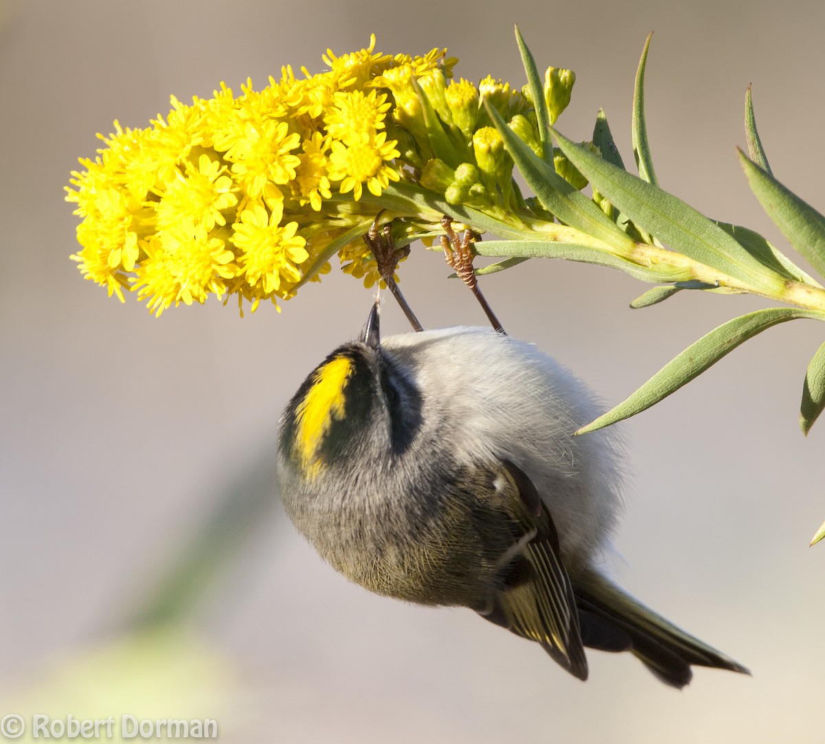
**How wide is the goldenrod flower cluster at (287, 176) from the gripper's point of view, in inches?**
Just about 1.1 inches.

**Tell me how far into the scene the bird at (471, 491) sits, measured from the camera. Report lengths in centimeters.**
I'd say 20.5 centimeters.

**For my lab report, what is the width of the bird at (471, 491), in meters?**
Something like 0.049 meters.

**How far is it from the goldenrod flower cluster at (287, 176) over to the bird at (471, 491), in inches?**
Roughly 2.8 inches in a straight line.

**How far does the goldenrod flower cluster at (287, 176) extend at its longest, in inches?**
2.5 inches, roughly.

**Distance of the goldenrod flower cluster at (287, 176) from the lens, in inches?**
Roughly 6.2 inches.

